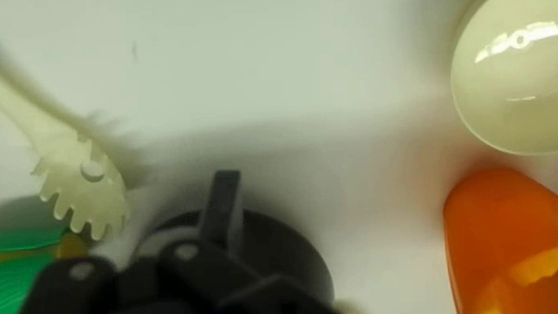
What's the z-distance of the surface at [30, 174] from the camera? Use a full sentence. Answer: Seen from the camera, the surface at [30, 174] lies at a depth of 0.299 metres.
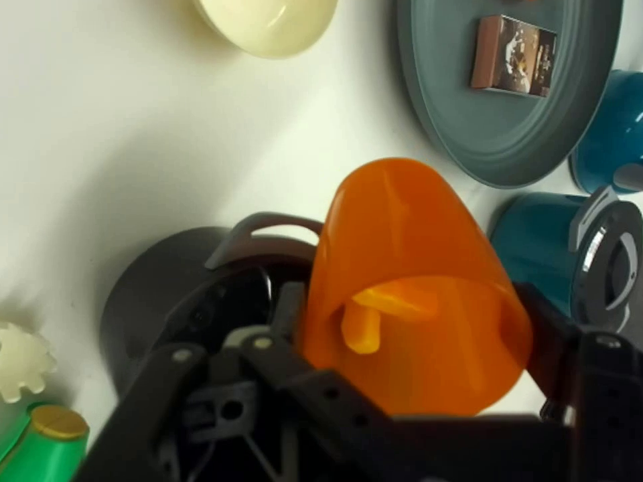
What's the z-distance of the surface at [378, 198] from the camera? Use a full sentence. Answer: Seen from the camera, the surface at [378, 198] lies at a depth of 0.170 metres.
